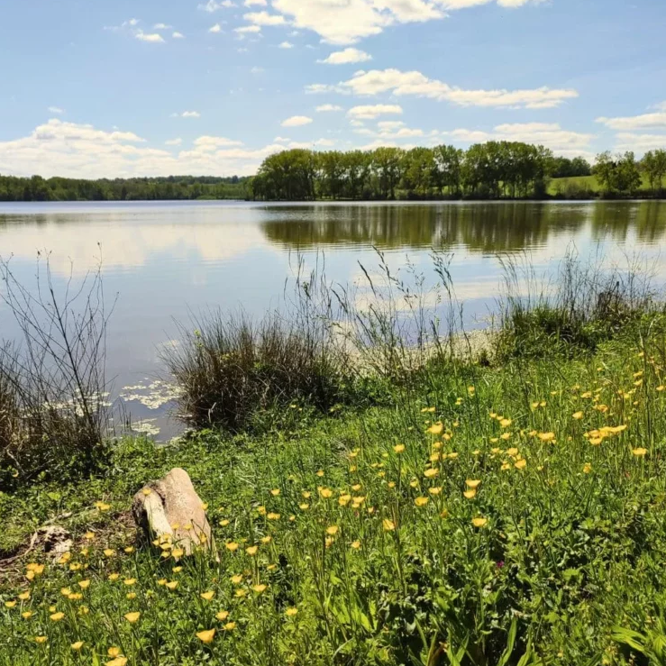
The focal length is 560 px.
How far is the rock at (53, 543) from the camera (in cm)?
481.6
